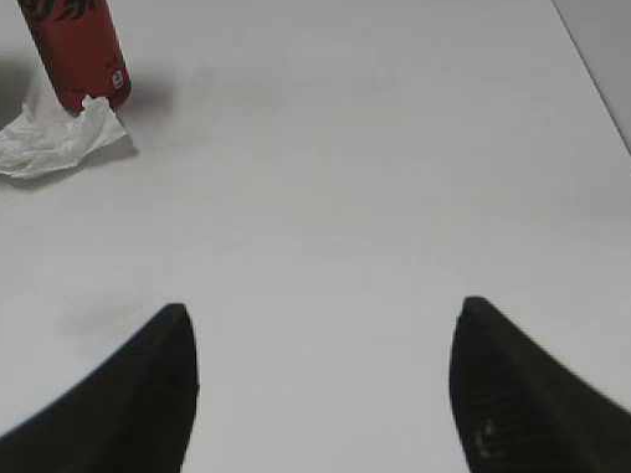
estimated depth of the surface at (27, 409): 354 millimeters
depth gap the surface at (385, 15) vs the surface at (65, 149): 142 millimeters
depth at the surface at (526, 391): 89 millimeters
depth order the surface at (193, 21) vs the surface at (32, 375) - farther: The surface at (193, 21)
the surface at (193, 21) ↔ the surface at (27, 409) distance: 381 millimeters
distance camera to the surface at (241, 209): 439 millimeters
